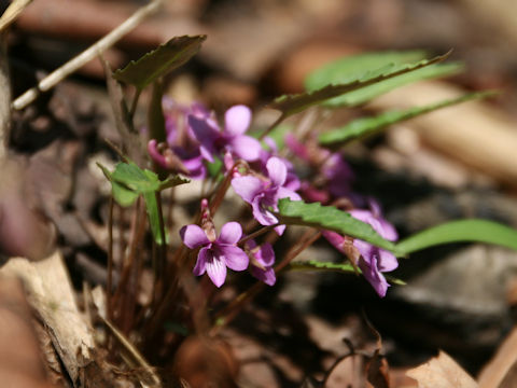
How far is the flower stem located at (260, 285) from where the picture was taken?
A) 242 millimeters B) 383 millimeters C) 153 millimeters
A
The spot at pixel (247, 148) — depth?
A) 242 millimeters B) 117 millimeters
A
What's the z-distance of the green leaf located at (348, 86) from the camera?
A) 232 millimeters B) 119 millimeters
A
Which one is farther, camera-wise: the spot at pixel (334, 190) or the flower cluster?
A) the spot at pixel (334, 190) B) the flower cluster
A
